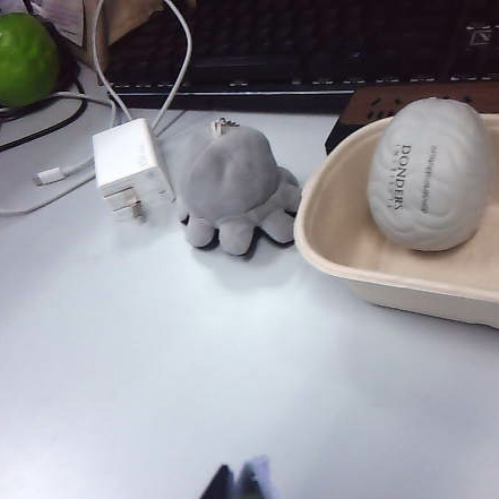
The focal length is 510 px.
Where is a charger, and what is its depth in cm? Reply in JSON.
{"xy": [131, 174], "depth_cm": 33.9}
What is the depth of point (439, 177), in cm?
23.7
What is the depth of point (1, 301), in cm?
33.2
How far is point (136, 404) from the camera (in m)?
0.260
